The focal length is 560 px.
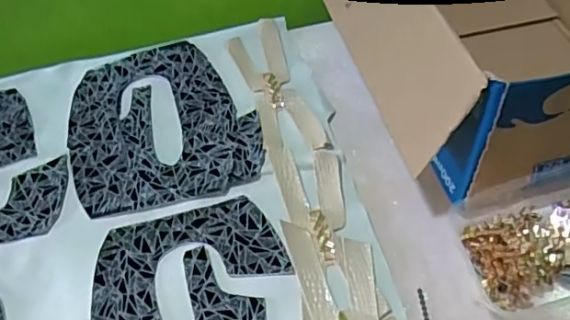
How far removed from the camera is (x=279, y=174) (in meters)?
0.600

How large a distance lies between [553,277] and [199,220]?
13.32 inches

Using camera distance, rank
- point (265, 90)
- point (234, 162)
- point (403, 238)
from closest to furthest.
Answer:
point (403, 238) < point (234, 162) < point (265, 90)

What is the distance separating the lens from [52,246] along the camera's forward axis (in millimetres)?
553

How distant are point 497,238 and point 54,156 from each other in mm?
474

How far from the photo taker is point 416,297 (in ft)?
1.705

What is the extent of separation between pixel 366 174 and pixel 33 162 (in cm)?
36.8

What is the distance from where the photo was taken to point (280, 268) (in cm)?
53.1

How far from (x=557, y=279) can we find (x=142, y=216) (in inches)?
15.85

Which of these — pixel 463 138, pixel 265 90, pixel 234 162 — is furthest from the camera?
pixel 265 90

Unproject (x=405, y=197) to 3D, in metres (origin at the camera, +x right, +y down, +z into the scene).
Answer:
(0.124, 0.038, 0.578)

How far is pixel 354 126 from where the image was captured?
0.649m

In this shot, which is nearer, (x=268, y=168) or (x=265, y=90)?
(x=268, y=168)

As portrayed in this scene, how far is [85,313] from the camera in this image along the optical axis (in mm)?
513

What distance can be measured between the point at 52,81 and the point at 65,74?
0.72 inches

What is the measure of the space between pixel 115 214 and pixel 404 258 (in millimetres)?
295

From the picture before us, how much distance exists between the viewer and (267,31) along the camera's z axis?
0.730m

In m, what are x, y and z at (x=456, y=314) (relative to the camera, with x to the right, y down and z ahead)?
(0.155, 0.140, 0.506)

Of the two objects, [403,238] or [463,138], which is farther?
[403,238]

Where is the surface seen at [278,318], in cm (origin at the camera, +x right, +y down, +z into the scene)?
(-0.6, 14.4, 51.0)

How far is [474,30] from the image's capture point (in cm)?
72.3

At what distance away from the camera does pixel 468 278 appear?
1.718 feet

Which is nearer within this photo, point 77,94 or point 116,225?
point 116,225
